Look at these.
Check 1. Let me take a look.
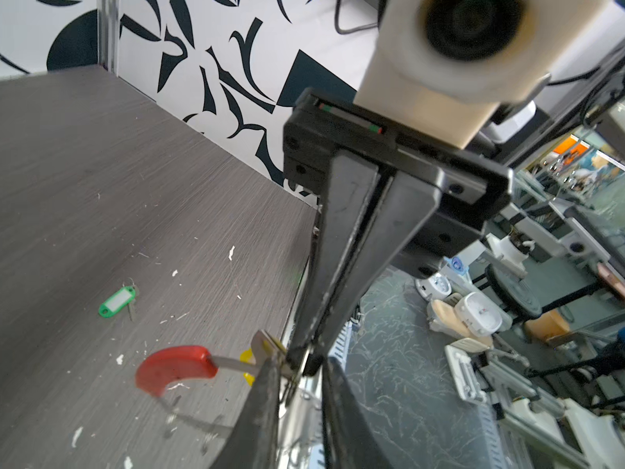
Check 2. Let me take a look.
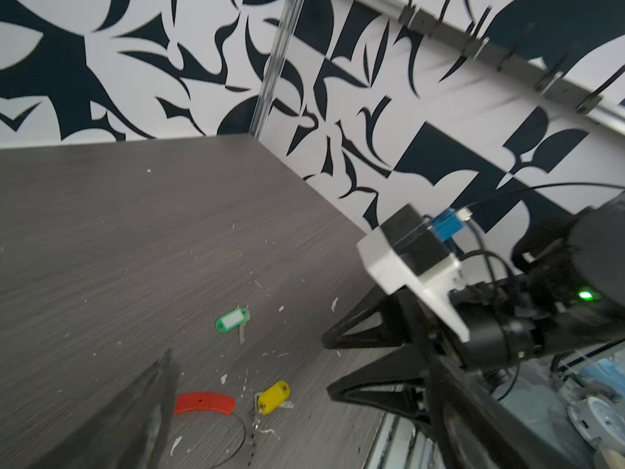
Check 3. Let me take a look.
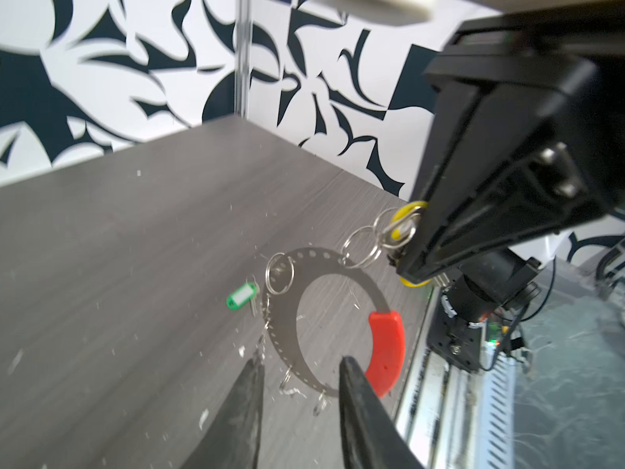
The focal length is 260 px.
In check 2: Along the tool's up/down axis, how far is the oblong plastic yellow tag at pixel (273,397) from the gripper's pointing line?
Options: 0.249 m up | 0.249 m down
0.249 m down

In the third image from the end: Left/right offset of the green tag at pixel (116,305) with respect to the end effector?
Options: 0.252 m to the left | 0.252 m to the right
0.252 m to the left

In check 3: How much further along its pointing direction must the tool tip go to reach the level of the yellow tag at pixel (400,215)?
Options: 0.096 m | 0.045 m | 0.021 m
0.045 m

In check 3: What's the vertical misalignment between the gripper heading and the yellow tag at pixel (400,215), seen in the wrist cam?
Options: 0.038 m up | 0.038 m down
0.038 m up

